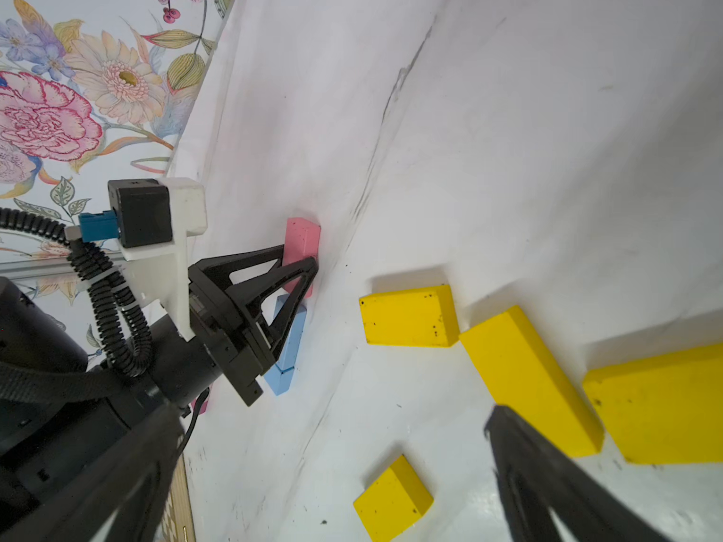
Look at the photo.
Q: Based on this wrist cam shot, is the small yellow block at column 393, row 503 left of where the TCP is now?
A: no
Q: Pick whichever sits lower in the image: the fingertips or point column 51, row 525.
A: point column 51, row 525
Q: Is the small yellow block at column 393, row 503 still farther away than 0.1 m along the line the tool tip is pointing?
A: no
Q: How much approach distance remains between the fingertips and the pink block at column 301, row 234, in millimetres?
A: 176
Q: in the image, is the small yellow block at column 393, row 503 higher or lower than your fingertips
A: lower
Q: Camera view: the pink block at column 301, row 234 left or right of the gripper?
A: left
